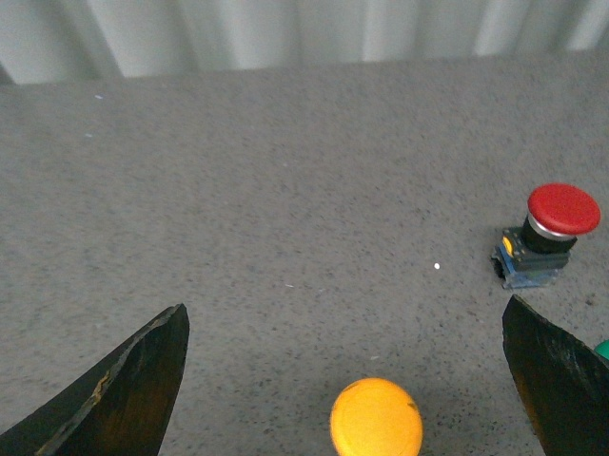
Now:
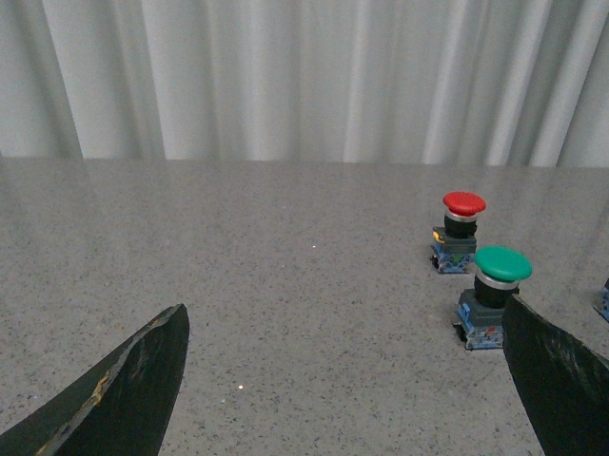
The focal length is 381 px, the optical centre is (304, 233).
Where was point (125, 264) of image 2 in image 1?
[81, 296]
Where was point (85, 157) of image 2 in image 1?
[19, 83]
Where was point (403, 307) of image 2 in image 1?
[457, 363]
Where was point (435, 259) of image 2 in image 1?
[498, 264]
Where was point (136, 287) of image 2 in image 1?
[98, 341]
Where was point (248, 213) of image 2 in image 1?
[238, 180]
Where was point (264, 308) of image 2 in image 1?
[266, 374]
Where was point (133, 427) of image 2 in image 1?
on the gripper
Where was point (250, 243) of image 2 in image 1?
[243, 243]
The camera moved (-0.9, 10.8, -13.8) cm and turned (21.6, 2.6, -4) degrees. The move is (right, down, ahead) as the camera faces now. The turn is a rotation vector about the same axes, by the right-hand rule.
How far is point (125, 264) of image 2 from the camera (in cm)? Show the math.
Same point in image 1: (81, 296)
Lens distortion: small
Corrected for the turn = (81, 296) rotated by (-21.6, -2.6, 4) degrees = (12, 446)
Shift in y = 446 - 264 = 182 px
Pixels from centre = 446 - 233 = 213 px
Depth = (focal length * move down - pixels from centre * move ahead) / shift = (381 * 10.8 - 213 * (-13.8)) / 182 = (4114.8 - (-2939.4)) / 182 = 7054.2 / 182 = 38.8 cm
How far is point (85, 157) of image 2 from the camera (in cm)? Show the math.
Same point in image 1: (19, 83)
Lens distortion: small
Corrected for the turn = (19, 83) rotated by (-21.6, -2.6, 4) degrees = (21, 213)
Shift in x = 21 - 85 = -64 px
Pixels from centre = 21 - 304 = -283 px
Depth = (focal length * move right - pixels from centre * move ahead) / shift = (381 * (-0.9) - (-283) * (-13.8)) / (-64) = (-342.9 - 3905.4) / (-64) = -4248.3 / (-64) = 66.4 cm
